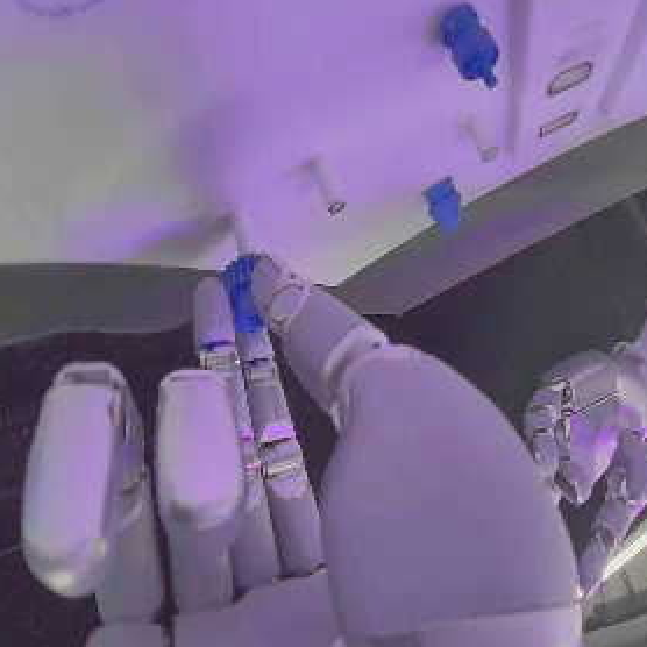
Next, the distance between the surface at (x=399, y=70) and the surface at (x=524, y=161). Use millimetres. Answer: 143
The surface at (x=524, y=161) or the surface at (x=217, y=161), which one's closer? Answer: surface at (x=217, y=161)
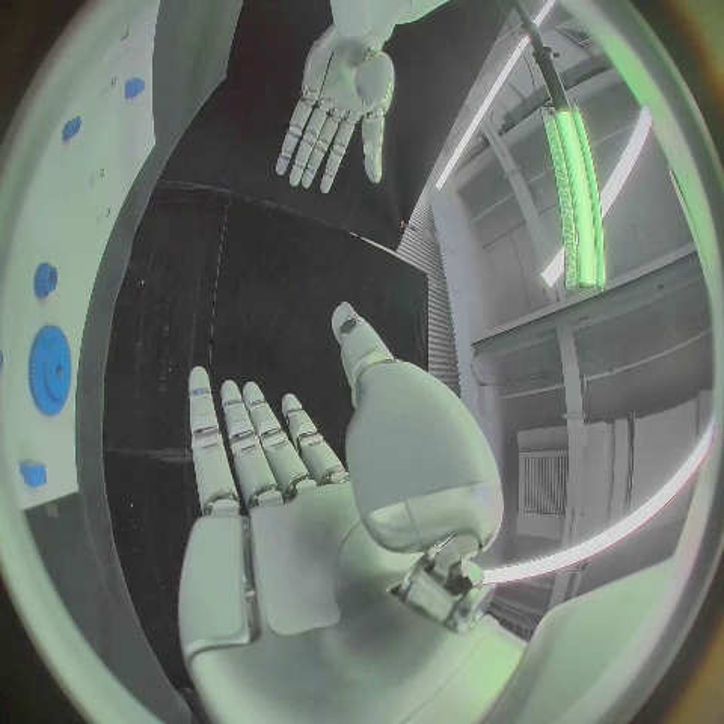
Next, the distance between the surface at (x=519, y=257) and the surface at (x=498, y=337). Use millimetres. Answer: 971
The surface at (x=220, y=211) or the surface at (x=500, y=195), which one's closer? Answer: surface at (x=220, y=211)
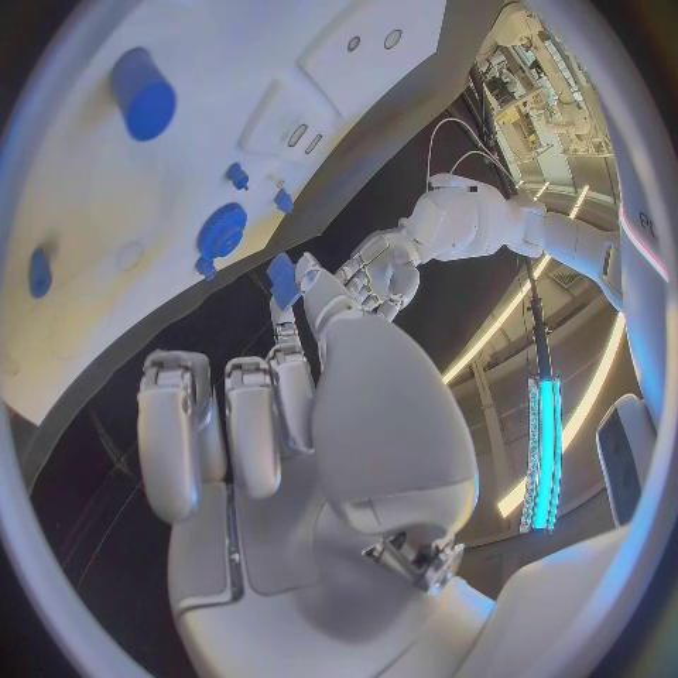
Next, the distance between the surface at (x=489, y=366) and the surface at (x=465, y=356). Use millimetres. Answer: 1193
The surface at (x=432, y=349) or the surface at (x=489, y=366), which one's closer? Answer: surface at (x=432, y=349)
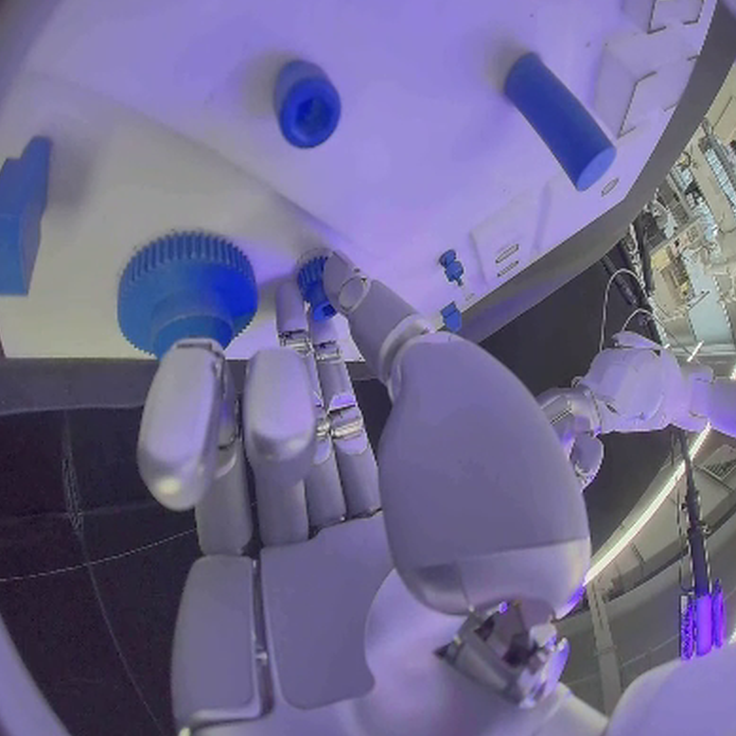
Next, the distance between the surface at (x=333, y=142) and the surface at (x=243, y=277). Use millimetres. Answer: 56
The surface at (x=358, y=114) or the surface at (x=604, y=199), which one's closer? Answer: surface at (x=358, y=114)
